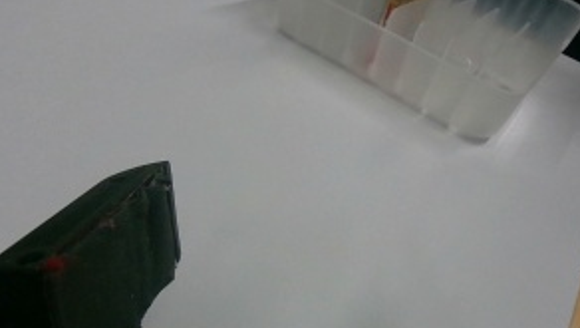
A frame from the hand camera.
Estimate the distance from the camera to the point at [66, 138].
24.8 cm, roughly.
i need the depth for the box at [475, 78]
The camera is 28.7 cm from the box at [475, 78].
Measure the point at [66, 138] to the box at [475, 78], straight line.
About 25.6 cm apart.
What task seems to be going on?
The gripper may be moving near the plastic container, but it isn't holding anything visible, so the exact task is unclear.
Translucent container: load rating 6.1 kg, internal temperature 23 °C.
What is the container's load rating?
The container's load rating is 6.1 kg.
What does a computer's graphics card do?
It processes and renders images for output to a display.
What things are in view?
A dark gripper finger, a translucent plastic container with items inside, and a white surface.
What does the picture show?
A dark gripper finger reaches over a plain white surface, with a translucent plastic container partly visible at the top right.
